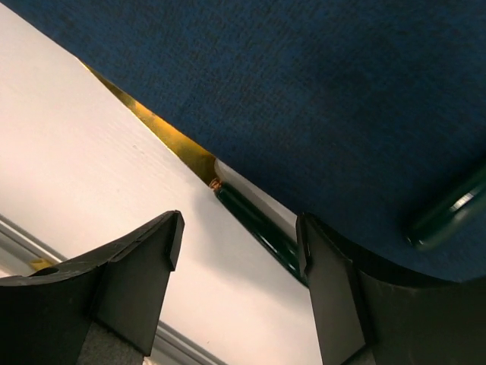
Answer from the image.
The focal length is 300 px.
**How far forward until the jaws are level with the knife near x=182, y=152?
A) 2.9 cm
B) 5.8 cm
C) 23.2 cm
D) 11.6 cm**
A)

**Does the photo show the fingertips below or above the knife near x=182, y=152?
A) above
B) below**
B)

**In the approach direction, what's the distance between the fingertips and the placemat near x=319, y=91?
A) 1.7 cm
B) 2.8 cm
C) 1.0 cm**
B)

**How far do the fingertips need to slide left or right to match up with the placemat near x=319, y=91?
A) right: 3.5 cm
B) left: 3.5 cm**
A)

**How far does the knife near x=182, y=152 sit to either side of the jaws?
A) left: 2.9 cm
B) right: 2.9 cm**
A)

